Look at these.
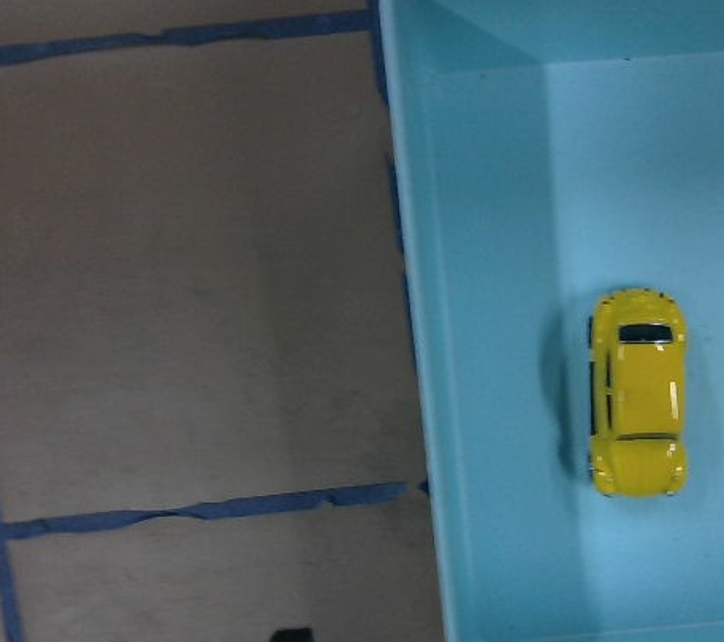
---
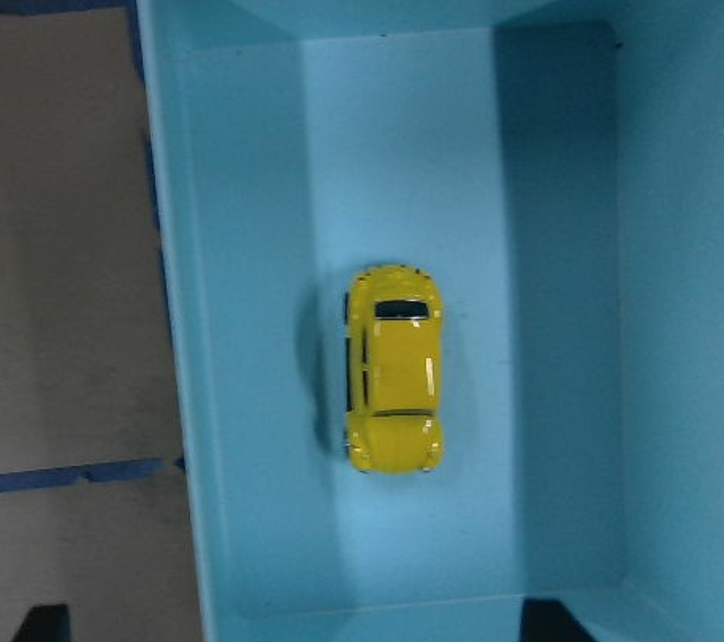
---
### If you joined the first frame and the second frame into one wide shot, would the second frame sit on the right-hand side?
yes

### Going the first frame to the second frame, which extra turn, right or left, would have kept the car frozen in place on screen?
left

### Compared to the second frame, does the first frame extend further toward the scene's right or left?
left

